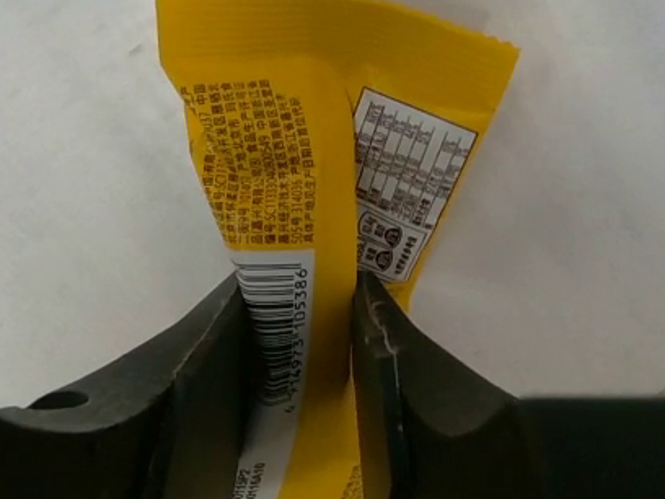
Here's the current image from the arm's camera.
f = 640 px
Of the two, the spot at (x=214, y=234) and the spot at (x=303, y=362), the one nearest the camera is the spot at (x=303, y=362).
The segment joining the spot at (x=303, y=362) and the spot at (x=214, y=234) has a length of 4.0 centimeters.
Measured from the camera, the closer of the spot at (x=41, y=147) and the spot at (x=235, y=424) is the spot at (x=235, y=424).
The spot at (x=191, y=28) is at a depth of 10.8 centimeters.
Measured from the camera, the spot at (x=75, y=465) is 4.9 centimeters away.
